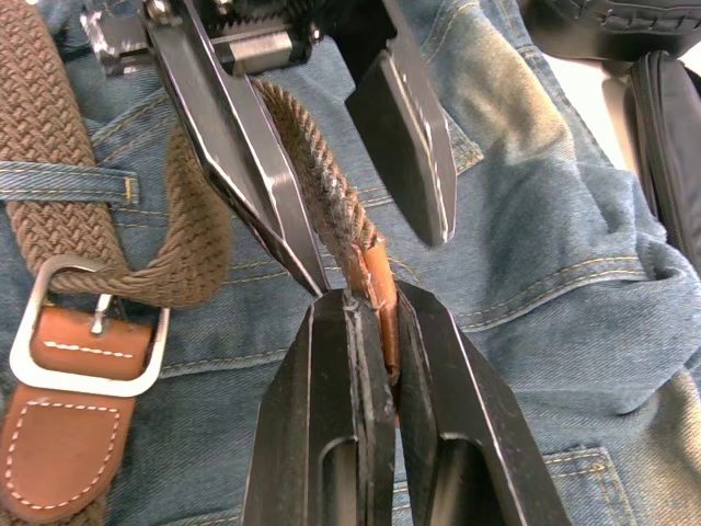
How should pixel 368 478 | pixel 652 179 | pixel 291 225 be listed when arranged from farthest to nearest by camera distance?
pixel 652 179, pixel 291 225, pixel 368 478

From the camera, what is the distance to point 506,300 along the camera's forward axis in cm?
18.5

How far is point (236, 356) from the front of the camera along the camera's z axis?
0.513ft

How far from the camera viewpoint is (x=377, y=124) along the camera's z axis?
0.419 ft

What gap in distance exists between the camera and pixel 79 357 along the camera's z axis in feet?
0.403

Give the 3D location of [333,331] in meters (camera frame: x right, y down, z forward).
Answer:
(-0.003, 0.012, 0.073)

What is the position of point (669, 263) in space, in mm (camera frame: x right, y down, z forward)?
(131, 1, 175)

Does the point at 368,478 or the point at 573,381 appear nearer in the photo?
the point at 368,478

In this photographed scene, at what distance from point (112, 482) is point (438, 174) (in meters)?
0.135

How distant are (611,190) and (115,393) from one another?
0.213 meters

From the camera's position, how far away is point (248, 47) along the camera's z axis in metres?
0.114

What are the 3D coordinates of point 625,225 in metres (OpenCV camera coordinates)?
(0.114, -0.014, 0.177)

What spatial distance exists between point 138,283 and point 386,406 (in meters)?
0.093

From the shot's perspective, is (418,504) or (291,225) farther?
(291,225)

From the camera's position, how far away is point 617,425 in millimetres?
165

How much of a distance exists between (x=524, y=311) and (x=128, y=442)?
0.504 feet

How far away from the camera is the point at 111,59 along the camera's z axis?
10.5 cm

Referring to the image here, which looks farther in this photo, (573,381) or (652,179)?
(652,179)

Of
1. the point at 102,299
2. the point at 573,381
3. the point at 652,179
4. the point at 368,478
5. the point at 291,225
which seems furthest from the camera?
the point at 652,179

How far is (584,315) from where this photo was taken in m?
0.171

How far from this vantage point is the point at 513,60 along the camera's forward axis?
0.234 meters

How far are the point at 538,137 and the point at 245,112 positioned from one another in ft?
0.561

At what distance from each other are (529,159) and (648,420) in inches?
4.89
